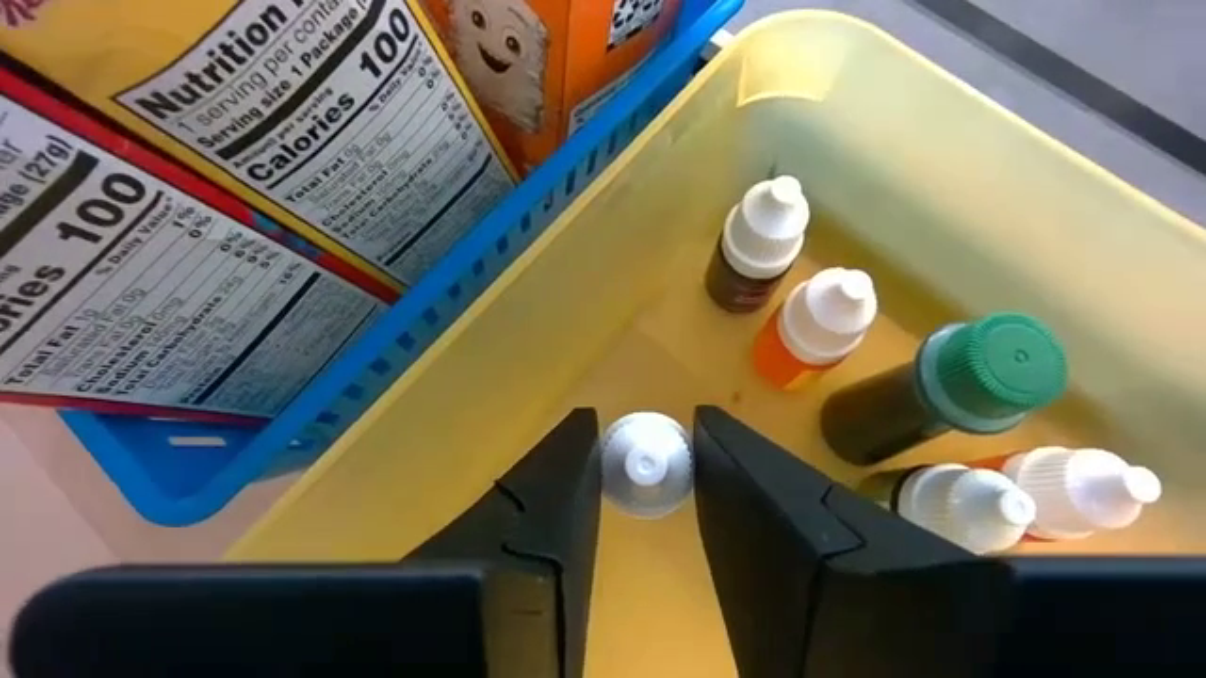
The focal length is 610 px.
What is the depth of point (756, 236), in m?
0.128
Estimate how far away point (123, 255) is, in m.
0.080
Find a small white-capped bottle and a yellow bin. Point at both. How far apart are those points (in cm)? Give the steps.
Small white-capped bottle: at (643, 441), depth: about 9.8 cm
Yellow bin: at (986, 223), depth: about 12.0 cm
Difference across the image: about 8.0 cm
Depth difference = 12.0 - 9.8 = 2.2 cm
Total distance = sqrt(difference across the image^2 + depth difference^2) = sqrt(8.0^2 + 2.2^2) = 8.3 cm
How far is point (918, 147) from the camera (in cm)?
11.8
